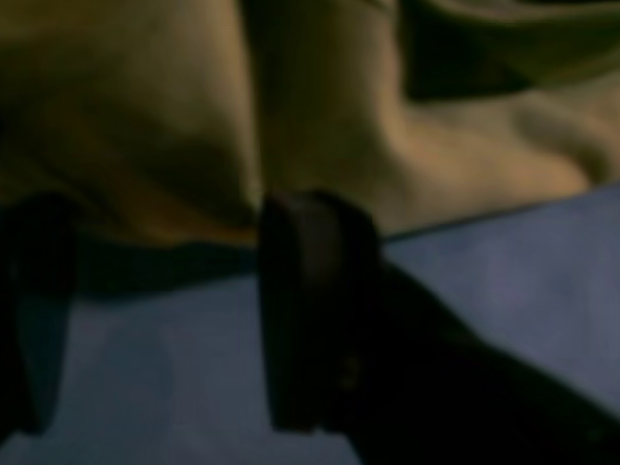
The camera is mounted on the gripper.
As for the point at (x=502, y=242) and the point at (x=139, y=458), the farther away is the point at (x=502, y=242).
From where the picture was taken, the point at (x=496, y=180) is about 7.3 inches away.
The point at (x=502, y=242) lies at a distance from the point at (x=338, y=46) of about 3.8 inches.
